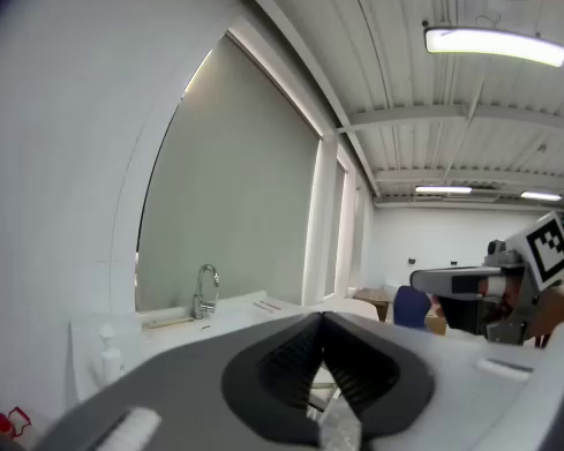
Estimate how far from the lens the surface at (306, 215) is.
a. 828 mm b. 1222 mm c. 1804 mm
c. 1804 mm
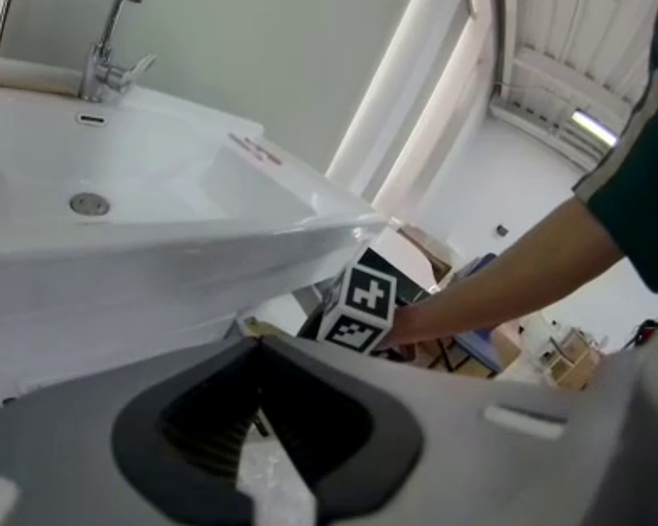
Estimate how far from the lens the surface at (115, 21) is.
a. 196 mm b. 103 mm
a. 196 mm
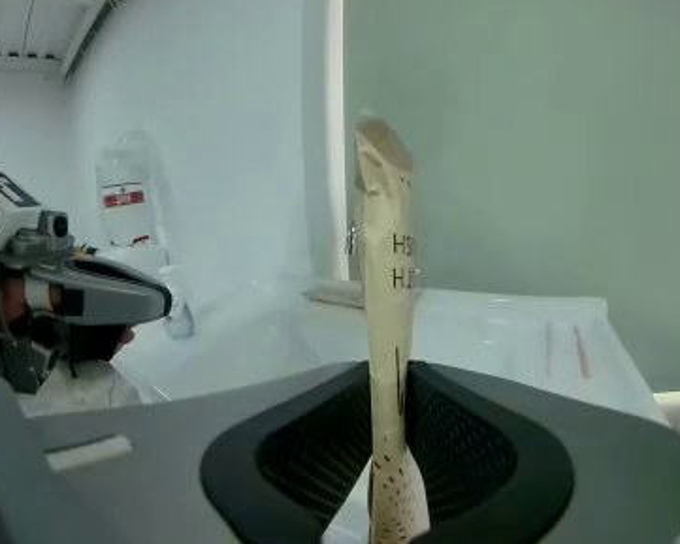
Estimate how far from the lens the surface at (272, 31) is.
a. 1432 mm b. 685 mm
b. 685 mm
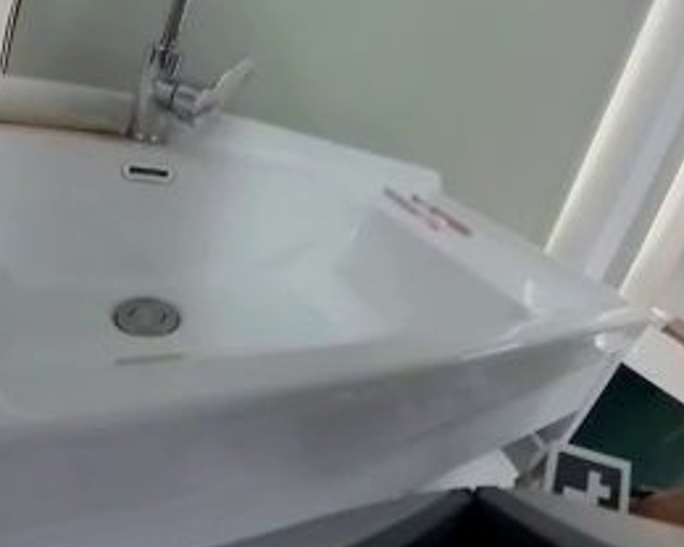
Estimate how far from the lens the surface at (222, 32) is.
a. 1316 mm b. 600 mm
b. 600 mm
